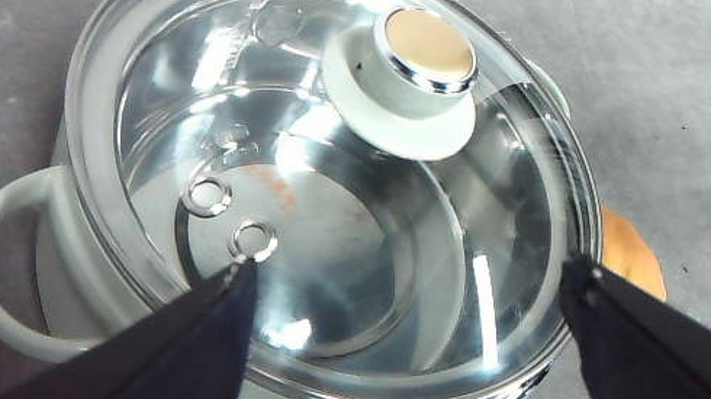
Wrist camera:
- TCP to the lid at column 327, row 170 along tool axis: 27 centimeters
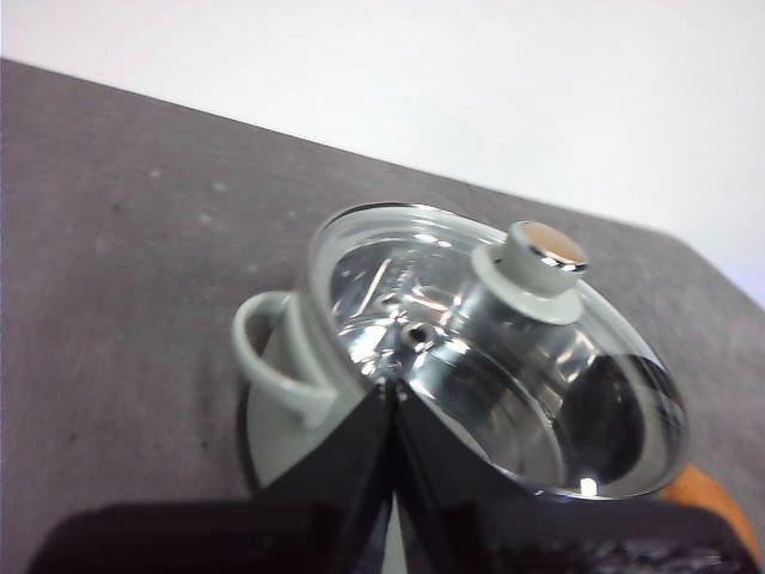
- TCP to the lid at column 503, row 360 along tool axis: 26 centimeters
